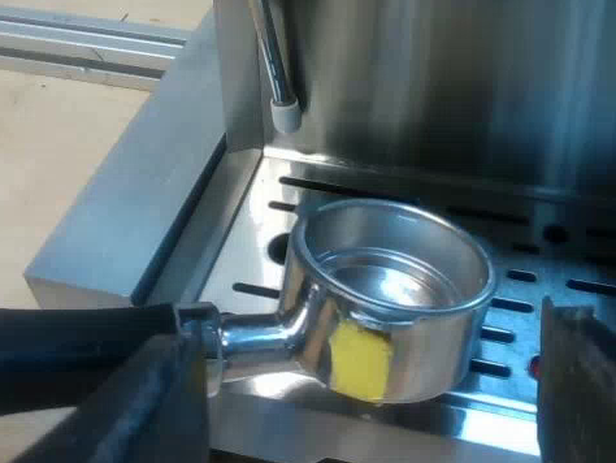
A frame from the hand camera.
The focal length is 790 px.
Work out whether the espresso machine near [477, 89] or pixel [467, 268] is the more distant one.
the espresso machine near [477, 89]
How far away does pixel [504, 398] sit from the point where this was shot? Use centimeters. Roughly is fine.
around 29 centimeters
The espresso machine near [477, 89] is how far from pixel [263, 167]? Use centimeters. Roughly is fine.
around 11 centimeters
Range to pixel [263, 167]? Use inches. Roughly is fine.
around 15 inches
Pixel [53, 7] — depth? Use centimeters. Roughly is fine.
around 61 centimeters
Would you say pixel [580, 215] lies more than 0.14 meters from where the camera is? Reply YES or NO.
YES
